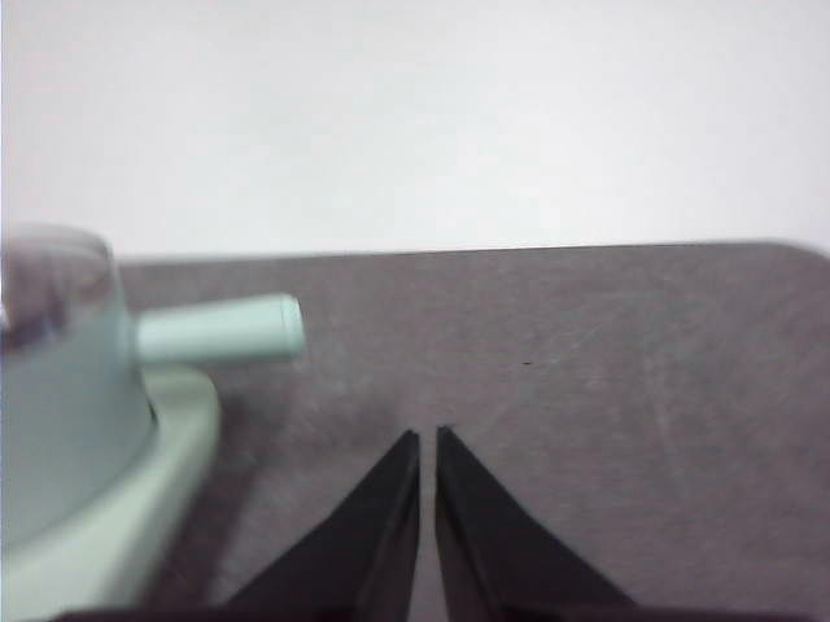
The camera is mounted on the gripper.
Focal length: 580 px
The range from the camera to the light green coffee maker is twenty-seven centimetres.
